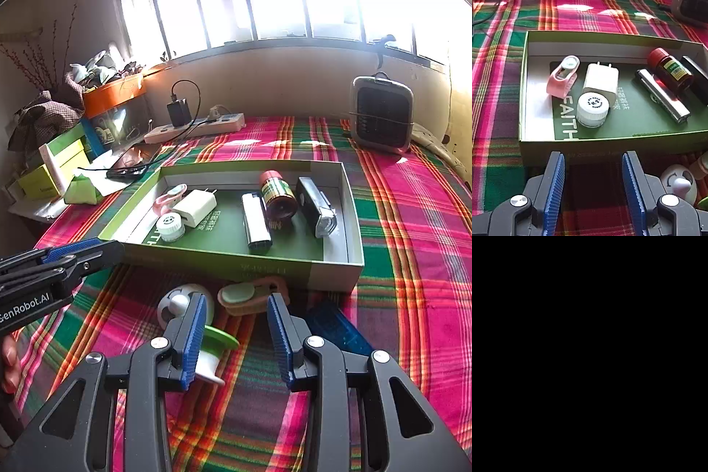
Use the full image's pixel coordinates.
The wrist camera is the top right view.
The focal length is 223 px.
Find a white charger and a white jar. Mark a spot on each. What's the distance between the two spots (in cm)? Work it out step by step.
White charger: pixel (601, 81), depth ≈ 21.2 cm
White jar: pixel (593, 109), depth ≈ 18.6 cm
Difference across the image ≈ 2.7 cm
Depth difference = 21.2 - 18.6 = 2.6 cm
Distance = sqrt(difference across the image^2 + depth difference^2) = sqrt(2.7^2 + 2.6^2) = 3.7 cm
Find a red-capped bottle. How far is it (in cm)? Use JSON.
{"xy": [670, 69], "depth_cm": 23.7}
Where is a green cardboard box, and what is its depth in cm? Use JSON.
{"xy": [629, 142], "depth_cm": 15.5}
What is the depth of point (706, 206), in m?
0.149
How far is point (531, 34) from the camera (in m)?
0.235
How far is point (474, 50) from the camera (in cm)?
25.0
